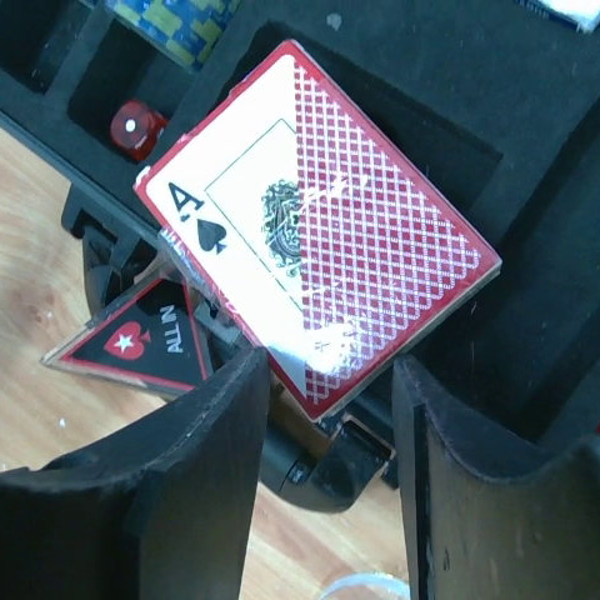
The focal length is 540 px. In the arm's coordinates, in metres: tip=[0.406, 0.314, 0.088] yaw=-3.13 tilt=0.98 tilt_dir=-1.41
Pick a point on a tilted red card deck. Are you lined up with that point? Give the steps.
Tilted red card deck: at (325, 238)
Going straight down, the gripper lands at: (328, 361)
Gap right in the image: about 0.001 m
Gap up in the image: about 0.033 m
Image right, in the arm's axes = (cos(yaw), sin(yaw)) = (cos(-3.13), sin(-3.13)) = (-1.000, -0.012)
Image up, in the arm's axes = (-sin(yaw), cos(yaw)) = (0.012, -1.000)
Move = gap right * image right + gap up * image up = 0.001 * (-1.000, -0.012) + 0.033 * (0.012, -1.000) = (-0.001, -0.033) m
Goal = tip + move = (0.406, 0.314) + (-0.001, -0.033) = (0.405, 0.281) m
Length of the move = sqrt((-0.001)^2 + (-0.033)^2) = 0.033 m
Lined up (within 0.02 m)? 0.033 >= 0.02, so no
